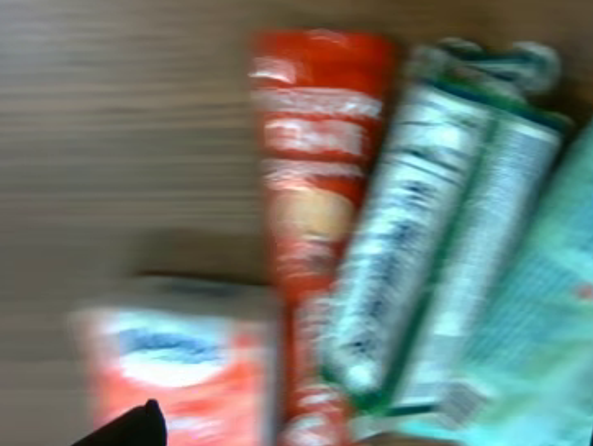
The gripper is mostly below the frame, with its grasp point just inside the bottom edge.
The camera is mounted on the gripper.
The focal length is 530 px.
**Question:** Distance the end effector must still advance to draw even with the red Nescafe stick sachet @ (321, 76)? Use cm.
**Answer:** 8.3 cm

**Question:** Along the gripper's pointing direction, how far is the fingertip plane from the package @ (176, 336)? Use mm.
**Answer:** 62 mm

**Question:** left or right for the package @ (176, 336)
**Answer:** left

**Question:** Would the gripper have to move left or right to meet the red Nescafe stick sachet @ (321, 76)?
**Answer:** left

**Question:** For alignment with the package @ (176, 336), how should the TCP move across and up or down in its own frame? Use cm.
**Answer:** 6.1 cm left and 2.3 cm down

